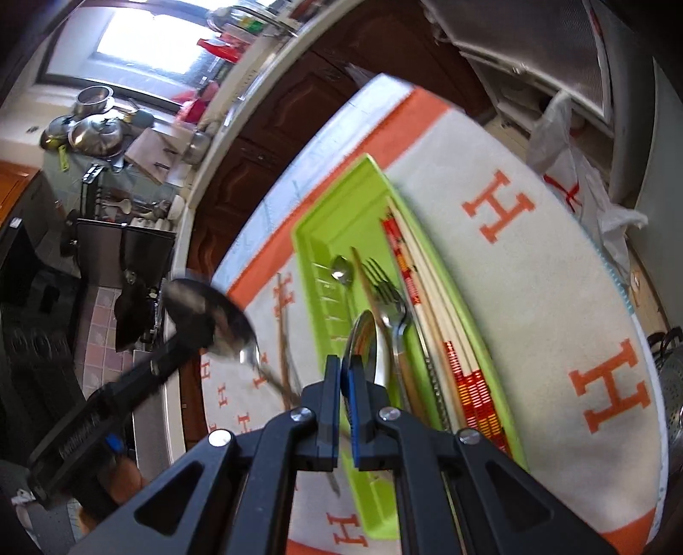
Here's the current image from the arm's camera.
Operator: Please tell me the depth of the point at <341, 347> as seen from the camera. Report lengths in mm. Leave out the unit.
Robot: 210
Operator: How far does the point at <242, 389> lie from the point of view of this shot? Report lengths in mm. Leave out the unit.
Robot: 370
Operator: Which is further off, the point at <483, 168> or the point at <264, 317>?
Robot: point at <264, 317>
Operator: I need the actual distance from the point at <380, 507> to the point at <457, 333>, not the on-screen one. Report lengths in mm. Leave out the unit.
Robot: 137
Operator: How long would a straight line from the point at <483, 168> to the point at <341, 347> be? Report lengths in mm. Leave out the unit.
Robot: 184
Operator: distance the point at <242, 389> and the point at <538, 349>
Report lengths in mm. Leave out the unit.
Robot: 388
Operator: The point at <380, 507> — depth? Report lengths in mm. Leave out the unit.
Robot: 139
